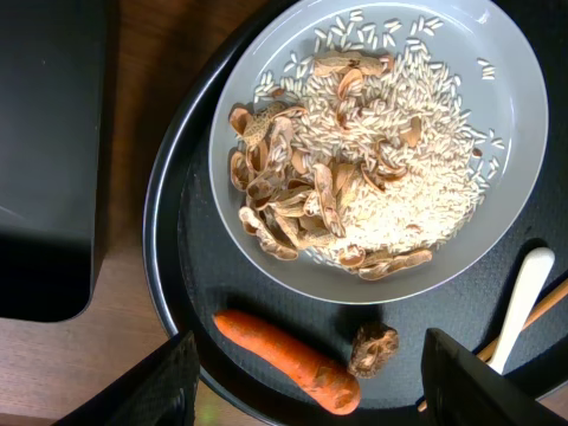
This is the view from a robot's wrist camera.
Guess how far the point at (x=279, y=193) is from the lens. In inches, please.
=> It's about 8.5 in away.
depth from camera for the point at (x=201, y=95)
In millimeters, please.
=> The point at (x=201, y=95) sits about 188 mm away.
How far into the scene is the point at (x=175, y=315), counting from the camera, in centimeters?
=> Looks like 25.3 cm.
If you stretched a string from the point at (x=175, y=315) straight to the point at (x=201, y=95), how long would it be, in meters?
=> Roughly 0.142 m.
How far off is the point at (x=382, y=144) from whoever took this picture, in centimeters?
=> 20.4 cm.
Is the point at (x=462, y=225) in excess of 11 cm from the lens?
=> Yes.
